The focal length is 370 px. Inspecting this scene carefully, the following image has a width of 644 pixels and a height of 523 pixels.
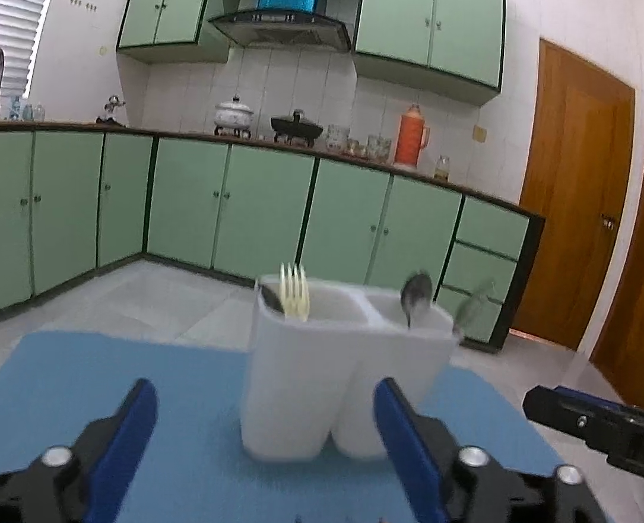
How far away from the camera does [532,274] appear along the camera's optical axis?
217.6 centimetres

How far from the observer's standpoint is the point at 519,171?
80.39 inches

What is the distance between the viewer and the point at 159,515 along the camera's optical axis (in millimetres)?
162

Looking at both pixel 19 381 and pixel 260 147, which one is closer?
pixel 19 381

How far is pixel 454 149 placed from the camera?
2.09 meters

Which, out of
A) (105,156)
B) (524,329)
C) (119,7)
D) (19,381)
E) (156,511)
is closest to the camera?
(156,511)

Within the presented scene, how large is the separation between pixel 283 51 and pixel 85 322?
199.5 centimetres

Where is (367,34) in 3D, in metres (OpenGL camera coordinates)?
(0.273, 1.166, -1.613)

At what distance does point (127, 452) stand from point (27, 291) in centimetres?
152.4

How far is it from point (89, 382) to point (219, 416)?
121 mm

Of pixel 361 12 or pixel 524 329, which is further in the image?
pixel 524 329

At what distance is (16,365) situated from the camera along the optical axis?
238 mm

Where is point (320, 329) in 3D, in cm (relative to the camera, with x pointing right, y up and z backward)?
(-0.1, -3.8, -20.4)

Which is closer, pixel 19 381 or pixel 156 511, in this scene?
pixel 156 511

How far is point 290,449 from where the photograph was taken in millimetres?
237

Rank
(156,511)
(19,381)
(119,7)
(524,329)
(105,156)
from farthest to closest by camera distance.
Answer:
(524,329), (119,7), (105,156), (19,381), (156,511)

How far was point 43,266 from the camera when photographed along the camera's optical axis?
118.1cm

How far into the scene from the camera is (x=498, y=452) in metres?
0.29

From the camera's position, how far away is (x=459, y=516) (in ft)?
0.18

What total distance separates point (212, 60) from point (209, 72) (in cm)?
10.3

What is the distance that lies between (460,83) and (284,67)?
3.661 feet

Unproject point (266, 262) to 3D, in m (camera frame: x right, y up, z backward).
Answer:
(-0.286, -0.005, -1.883)

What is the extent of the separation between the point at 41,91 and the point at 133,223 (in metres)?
0.97
